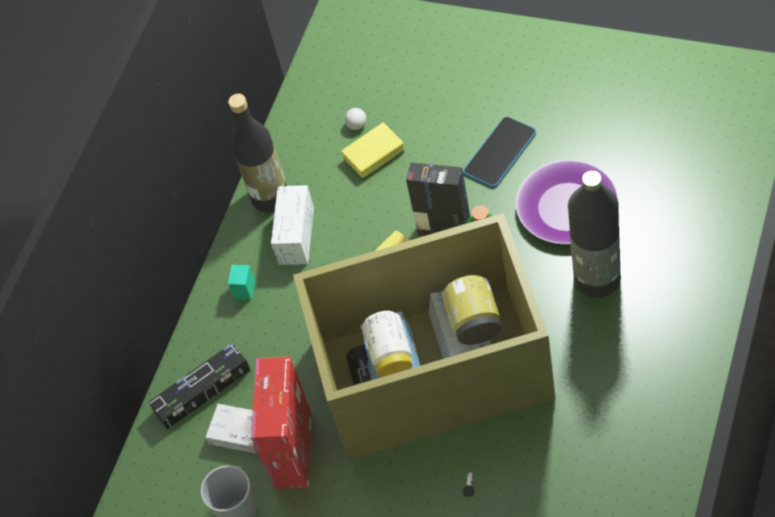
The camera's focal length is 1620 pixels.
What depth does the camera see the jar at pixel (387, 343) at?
2.73 metres
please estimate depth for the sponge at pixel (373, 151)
3.16 metres
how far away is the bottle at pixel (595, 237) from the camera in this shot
2.78 metres
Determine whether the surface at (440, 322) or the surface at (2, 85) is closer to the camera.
The surface at (440, 322)
